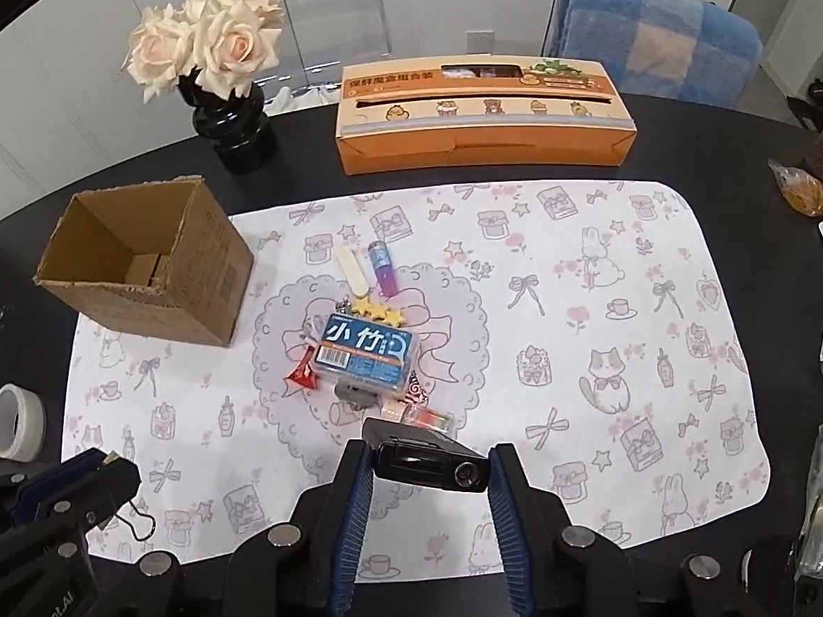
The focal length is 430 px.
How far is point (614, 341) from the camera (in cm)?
39.6
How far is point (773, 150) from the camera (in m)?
0.493
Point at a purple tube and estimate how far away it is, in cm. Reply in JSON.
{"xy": [380, 255], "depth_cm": 41.4}
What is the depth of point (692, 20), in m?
0.497
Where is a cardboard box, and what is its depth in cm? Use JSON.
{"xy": [453, 110], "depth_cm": 41.6}
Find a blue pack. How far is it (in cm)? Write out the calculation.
Position in the image: (368, 354)
Endpoints: (320, 340), (411, 367)
Apparent span = √((411 − 320)² + (367 − 340)²) = 95 px
Actual span ≈ 8.1 cm
Depth = focal length × actual span ÷ apparent span = 430 × 8.1 ÷ 95 = 36.7 cm
